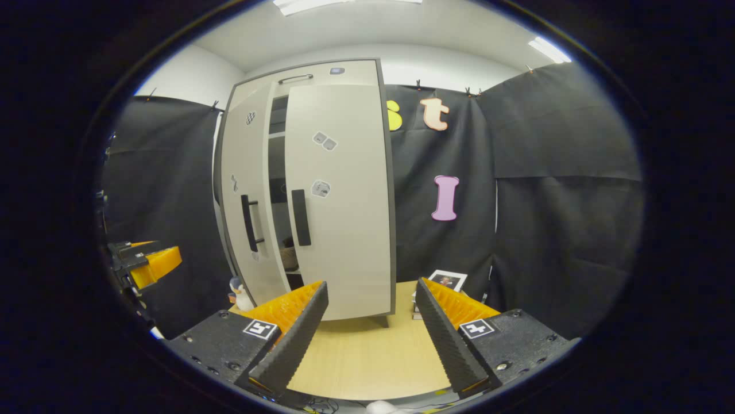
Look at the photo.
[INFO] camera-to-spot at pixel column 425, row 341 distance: 46.4 centimeters.
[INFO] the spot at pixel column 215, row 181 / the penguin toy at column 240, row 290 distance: 87.1 centimeters.
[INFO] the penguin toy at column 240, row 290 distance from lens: 56.7 centimeters.
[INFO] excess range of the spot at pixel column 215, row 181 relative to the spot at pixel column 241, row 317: 85.7 centimeters.
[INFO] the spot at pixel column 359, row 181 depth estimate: 44.9 centimeters.
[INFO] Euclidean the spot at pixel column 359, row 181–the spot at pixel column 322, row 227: 15.9 centimeters.
